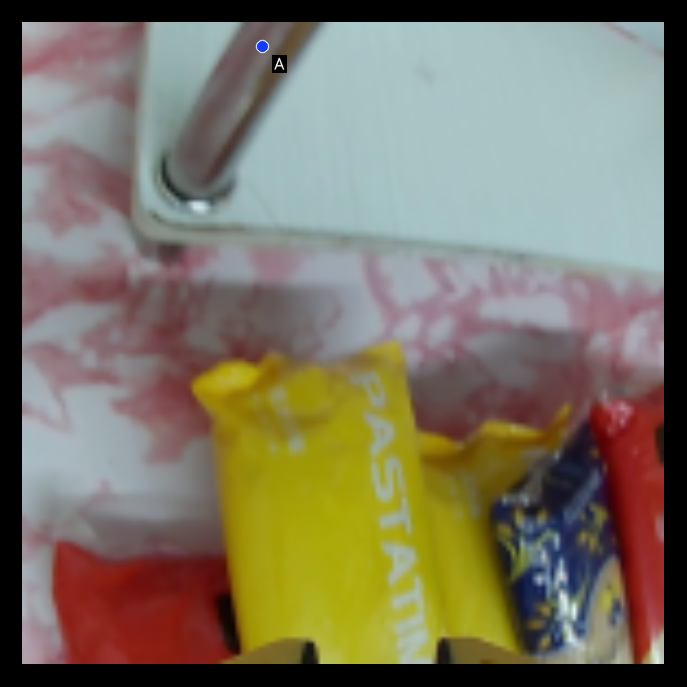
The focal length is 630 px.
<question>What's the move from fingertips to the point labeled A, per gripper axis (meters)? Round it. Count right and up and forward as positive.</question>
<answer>-0.02, +0.09, +0.08</answer>
